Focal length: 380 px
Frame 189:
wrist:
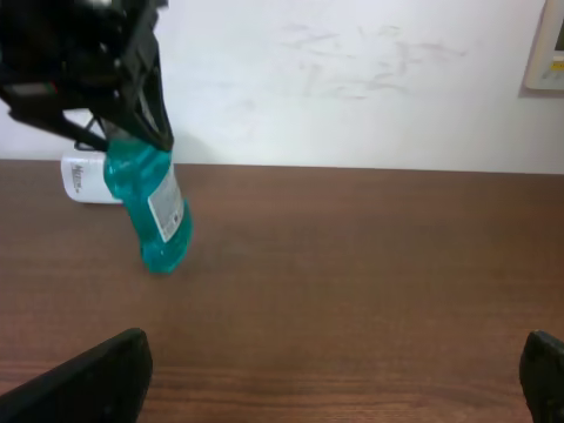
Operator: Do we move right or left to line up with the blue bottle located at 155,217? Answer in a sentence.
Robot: In the photo, the blue bottle located at 155,217 is found to the left of the gripper.
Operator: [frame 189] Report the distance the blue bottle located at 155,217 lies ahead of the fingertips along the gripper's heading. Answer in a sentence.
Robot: The forward offset of the blue bottle located at 155,217 from the gripper's fingertips along the approach axis is 232mm.
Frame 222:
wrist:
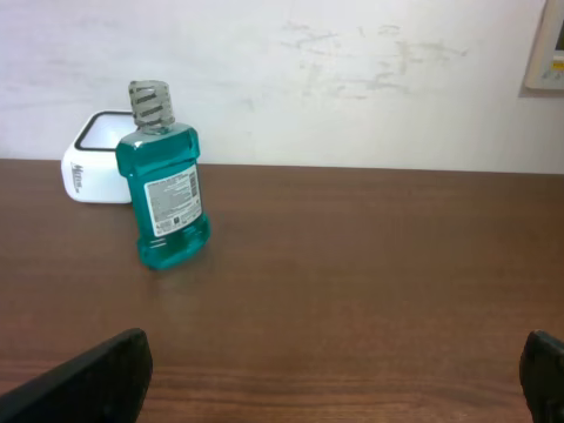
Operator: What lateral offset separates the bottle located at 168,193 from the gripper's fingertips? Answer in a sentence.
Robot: Laterally, the bottle located at 168,193 lies away from the gripper tips by 157mm left.
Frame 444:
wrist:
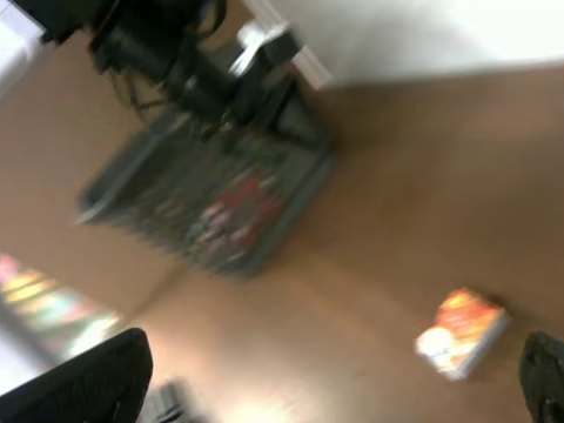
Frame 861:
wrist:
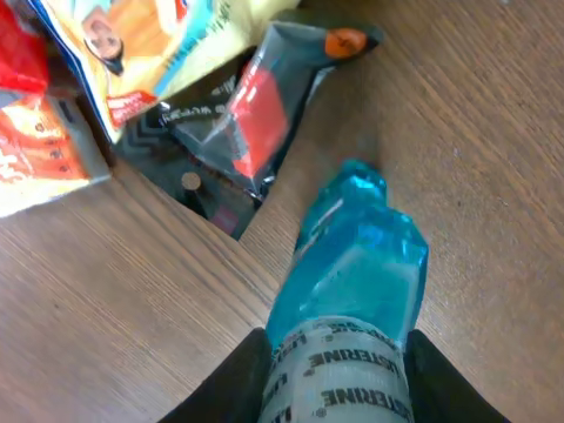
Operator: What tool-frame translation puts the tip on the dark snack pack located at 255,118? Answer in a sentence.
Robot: The hand-frame displacement from the fingertips to the dark snack pack located at 255,118 is 39mm left, 35mm up and 117mm forward.
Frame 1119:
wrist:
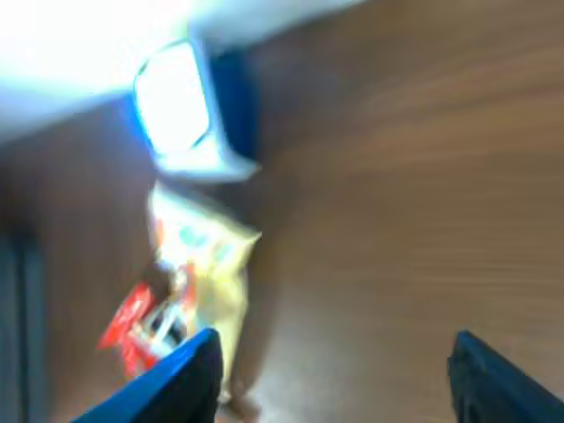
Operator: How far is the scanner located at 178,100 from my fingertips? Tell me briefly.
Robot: Distance from the fingertips to the scanner located at 178,100: 329mm.
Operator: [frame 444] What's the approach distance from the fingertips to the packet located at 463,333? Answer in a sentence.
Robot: Only counting the approach direction, the packet located at 463,333 is forward of the fingertip plane by 210mm.
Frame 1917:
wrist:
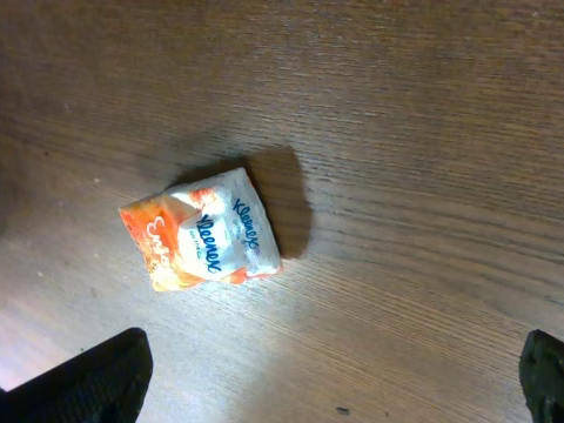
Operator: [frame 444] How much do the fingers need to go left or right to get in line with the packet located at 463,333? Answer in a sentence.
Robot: The left/right gap between the gripper fingers and the packet located at 463,333 measures 122mm right.
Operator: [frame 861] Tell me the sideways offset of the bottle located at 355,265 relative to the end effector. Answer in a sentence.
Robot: The left/right displacement of the bottle located at 355,265 relative to the tool tip is 6mm right.
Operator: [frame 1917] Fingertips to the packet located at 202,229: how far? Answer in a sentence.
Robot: The Euclidean distance from the gripper fingertips to the packet located at 202,229 is 97mm.
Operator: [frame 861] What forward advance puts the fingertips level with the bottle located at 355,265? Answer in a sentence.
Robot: The remaining forward travel before the fingers are even with the bottle located at 355,265 is 26mm.
